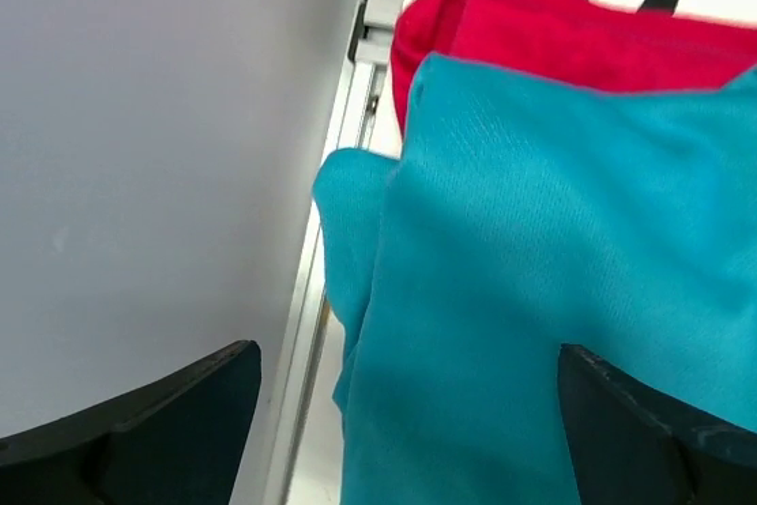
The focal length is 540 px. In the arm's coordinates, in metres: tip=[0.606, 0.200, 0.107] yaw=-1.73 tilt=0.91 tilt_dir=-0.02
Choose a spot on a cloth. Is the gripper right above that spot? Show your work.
Cloth: at (509, 18)
Going straight down, the gripper lands at: (416, 350)
Error right in the picture ≈ 0.028 m
Error up in the picture ≈ 0.120 m
Picture right, in the arm's axes = (cos(yaw), sin(yaw)) = (cos(-1.73), sin(-1.73)) = (-0.159, -0.987)
Picture up, in the arm's axes = (-sin(yaw), cos(yaw)) = (0.987, -0.159)
Move = error right × picture right + error up × picture up = 0.028 × (-0.159, -0.987) + 0.120 × (0.987, -0.159) = (0.114, -0.047) m
New position = tip + move = (0.606, 0.200) + (0.114, -0.047) = (0.720, 0.153) m
Distance to move = √(0.114² + (-0.047)²) = 0.123 m
Lined up (within 0.02 m)? 0.123 ≥ 0.02, so no
